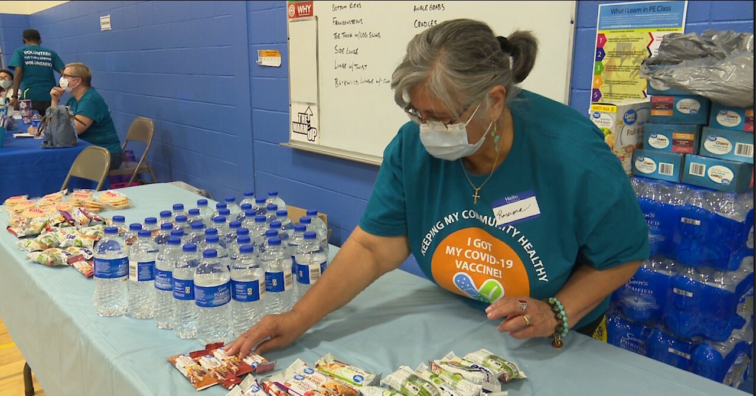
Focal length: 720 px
**Question:** Which object is longer along its longest side, the plastic water bottle near column 212, row 299 or the eyeglasses near column 421, row 119? Tell me briefly.
**Answer:** bigger is the plastic water bottle

**Question:** So how far away from us is the eyeglasses near column 421, row 119 in this picture? No need to be exact. Tell me briefly.
**Answer:** I'd estimate 5 ft.

**Question:** Estimate depth: the plastic water bottle near column 212, row 299. No need to be exact. Tell me briefly.
**Answer:** Close to 5 ft.

**Question:** If I'm looking through this camera, how far away is the white face mask near column 449, row 139? No need to be exact. Tell me briefly.
**Answer:** It's 5 ft away.

